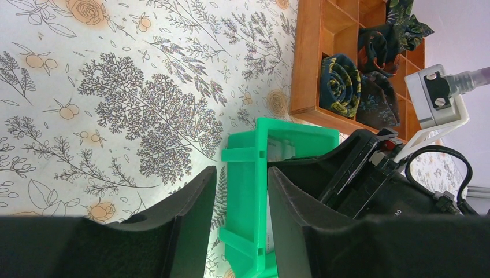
What lateral correction lines the TCP up with the green tray at [310, 140]? Answer in cm. Use a full sentence. The lateral move that lines the hand up with the green tray at [310, 140] is 7.8 cm right.
I need the approach-axis distance from the fingertips to the green tray at [310, 140]. Answer in cm. Use a full sentence. Counting only the direction the gripper points, the green tray at [310, 140] is ahead of the jaw tips by 10.9 cm.
